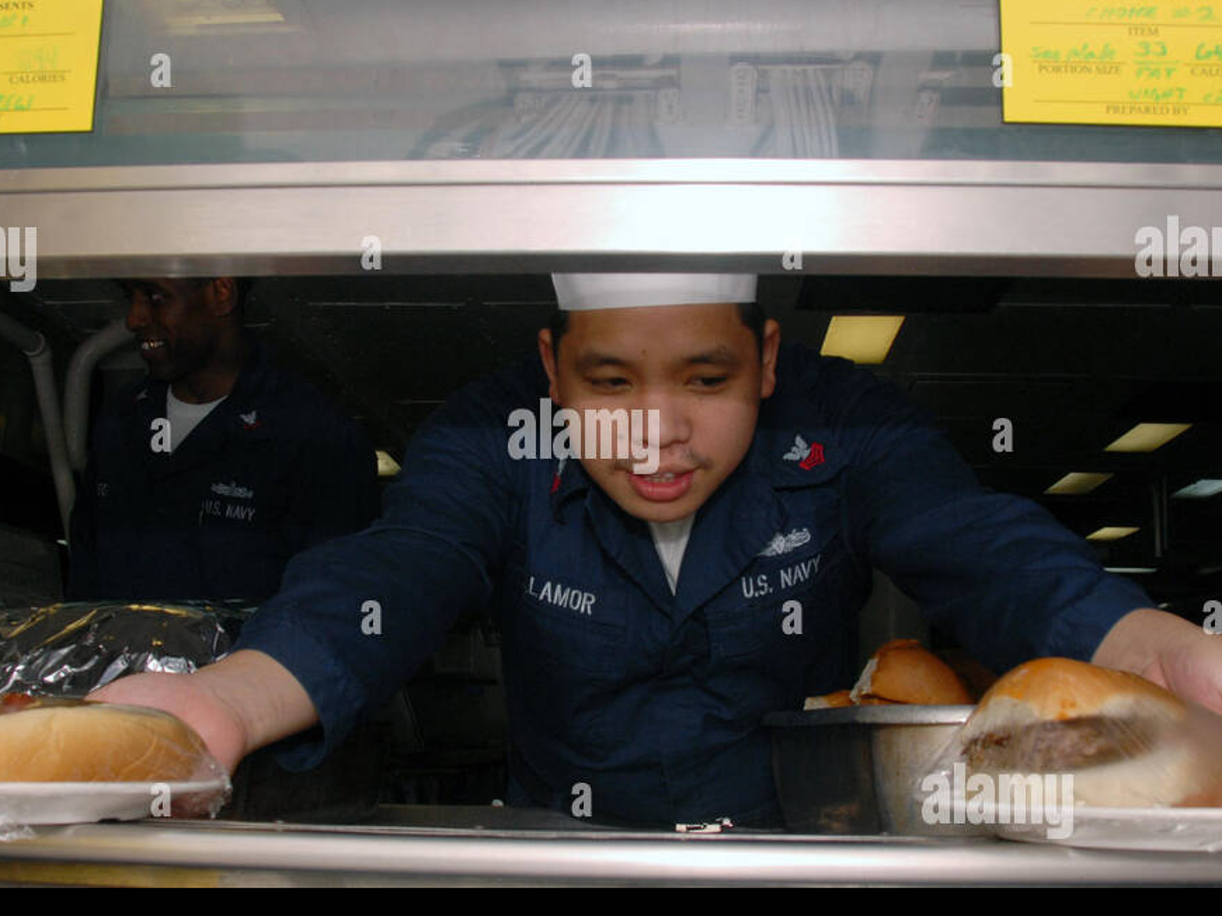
Operator: How far away does the white sailor hat near column 650, row 289 sit from the point where this was shot?
Robot: 41.2 inches.
Operator: what is distance of the metal pipe near column 16, row 338 to the camera
Robot: 85.7 inches.
Operator: What's the camera depth reading for the spot at pixel column 1204, row 867?
Robot: 23.3 inches.
Operator: distance camera the spot at pixel column 580, row 502
Robot: 46.6 inches.
Operator: Who's farther from the camera here, the spot at pixel column 589, row 335 or the spot at pixel column 905, row 68?
Robot: The spot at pixel column 589, row 335.
Operator: Could you tell me how far apart the white sailor hat near column 650, row 289 and the spot at pixel column 1204, row 867 really are?
Robot: 23.0 inches.
Operator: I'd like to know the distance between the spot at pixel column 580, row 502 and the metal pipe near column 16, row 338.
Robot: 52.5 inches.
